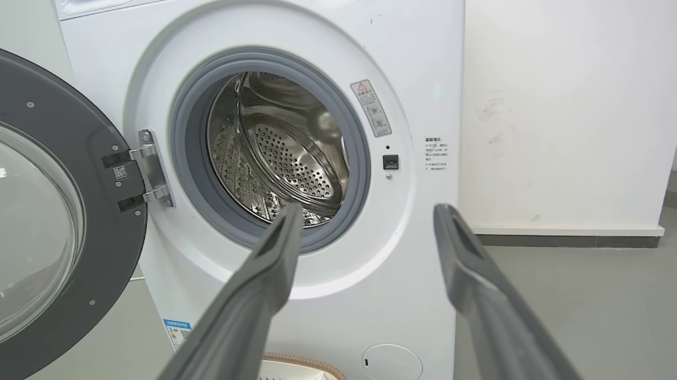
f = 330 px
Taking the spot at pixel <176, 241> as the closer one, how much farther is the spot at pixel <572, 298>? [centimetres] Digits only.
17.3
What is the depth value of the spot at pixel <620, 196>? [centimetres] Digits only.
91.6
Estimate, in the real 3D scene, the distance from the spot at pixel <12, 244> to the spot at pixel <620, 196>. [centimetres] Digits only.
136.1
